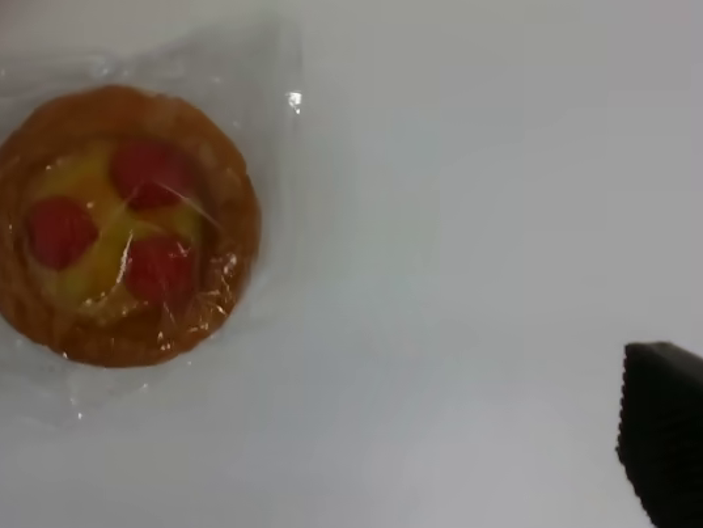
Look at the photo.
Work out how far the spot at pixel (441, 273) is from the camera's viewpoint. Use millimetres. Maybe 271 millimetres.
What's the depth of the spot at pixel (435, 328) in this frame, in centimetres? The spot at pixel (435, 328) sits about 27.0 centimetres away.
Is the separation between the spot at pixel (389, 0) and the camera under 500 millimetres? yes
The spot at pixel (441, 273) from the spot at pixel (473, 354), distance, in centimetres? I get 2.9 centimetres.
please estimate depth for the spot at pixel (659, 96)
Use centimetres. Close to 28.5 centimetres.
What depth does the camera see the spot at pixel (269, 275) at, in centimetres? Roughly 26.4 centimetres from the viewpoint.
